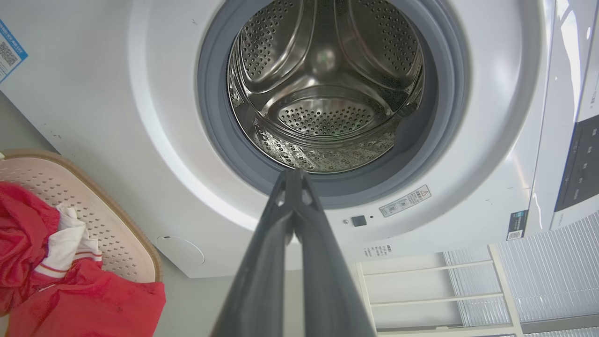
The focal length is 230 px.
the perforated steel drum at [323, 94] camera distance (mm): 690
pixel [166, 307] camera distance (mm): 536
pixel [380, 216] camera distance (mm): 401
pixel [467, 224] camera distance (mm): 360
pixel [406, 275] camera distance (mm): 1931
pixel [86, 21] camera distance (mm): 266
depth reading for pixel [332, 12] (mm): 562
